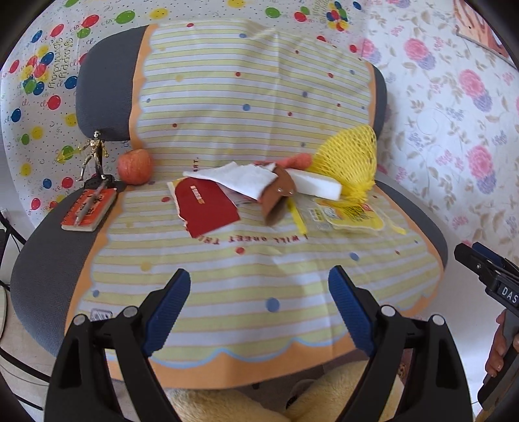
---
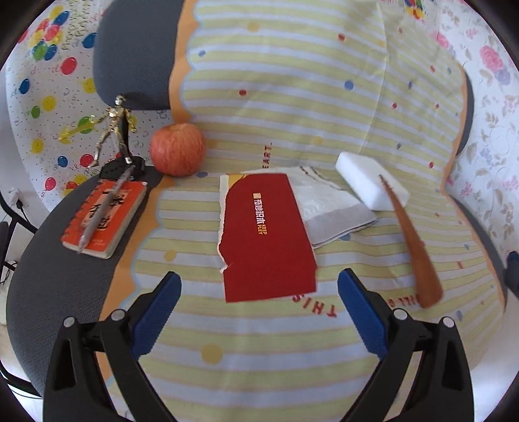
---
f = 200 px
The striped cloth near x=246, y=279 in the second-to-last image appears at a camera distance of 193mm.
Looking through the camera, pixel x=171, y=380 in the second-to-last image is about 115mm away.
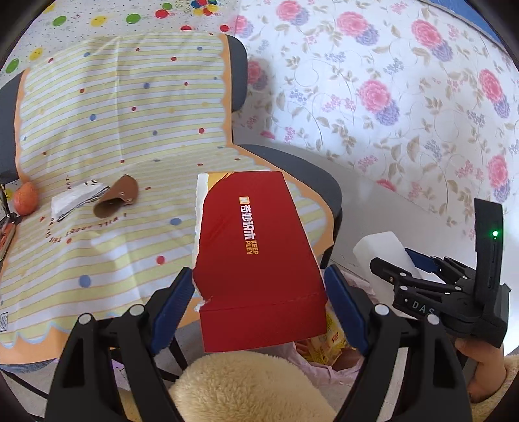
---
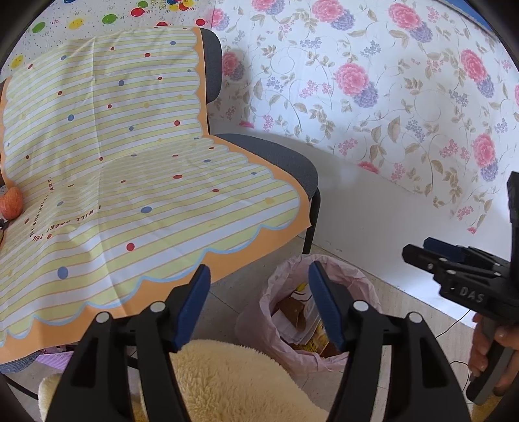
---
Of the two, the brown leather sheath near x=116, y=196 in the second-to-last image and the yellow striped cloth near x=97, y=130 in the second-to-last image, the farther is the yellow striped cloth.
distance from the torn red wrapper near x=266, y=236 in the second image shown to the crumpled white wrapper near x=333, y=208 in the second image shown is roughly 83mm
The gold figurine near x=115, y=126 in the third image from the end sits 200mm from the camera.
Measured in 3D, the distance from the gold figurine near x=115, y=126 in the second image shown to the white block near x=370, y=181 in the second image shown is 336mm.
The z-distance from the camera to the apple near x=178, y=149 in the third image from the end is 207mm.
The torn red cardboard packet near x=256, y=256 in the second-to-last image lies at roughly 122mm from the camera.
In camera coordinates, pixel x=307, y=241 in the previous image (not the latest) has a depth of 132mm.
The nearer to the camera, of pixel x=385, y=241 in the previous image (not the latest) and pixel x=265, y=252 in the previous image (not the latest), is pixel x=265, y=252 in the previous image (not the latest).
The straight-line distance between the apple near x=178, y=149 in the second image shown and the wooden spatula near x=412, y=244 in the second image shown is 263mm.
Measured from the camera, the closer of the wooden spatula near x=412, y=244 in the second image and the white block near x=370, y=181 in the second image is the wooden spatula.
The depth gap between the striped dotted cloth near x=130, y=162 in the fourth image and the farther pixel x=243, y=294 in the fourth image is 304mm.
